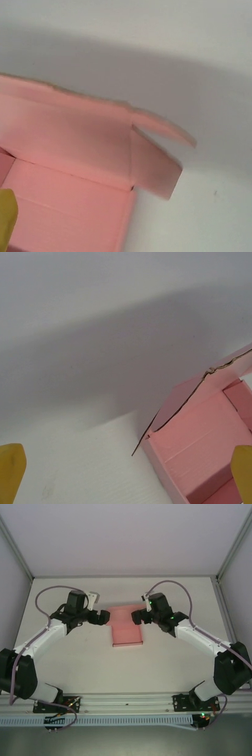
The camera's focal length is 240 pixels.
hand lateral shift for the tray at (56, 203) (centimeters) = left: 7.9
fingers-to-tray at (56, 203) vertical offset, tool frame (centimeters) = down: 12.8
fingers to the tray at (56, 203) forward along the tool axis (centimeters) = 10.9
